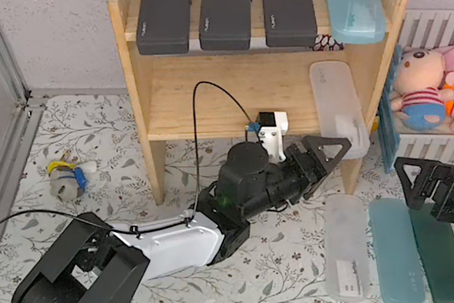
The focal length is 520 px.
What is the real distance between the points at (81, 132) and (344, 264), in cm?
64.1
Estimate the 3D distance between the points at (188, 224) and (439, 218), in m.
0.303
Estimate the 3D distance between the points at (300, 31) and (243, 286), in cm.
48.0
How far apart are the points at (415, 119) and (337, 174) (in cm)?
19.3
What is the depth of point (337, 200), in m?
1.050
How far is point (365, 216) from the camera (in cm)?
102.3
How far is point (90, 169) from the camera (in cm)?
109.0
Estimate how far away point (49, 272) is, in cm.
51.6
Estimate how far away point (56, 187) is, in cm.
101.8
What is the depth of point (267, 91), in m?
0.946
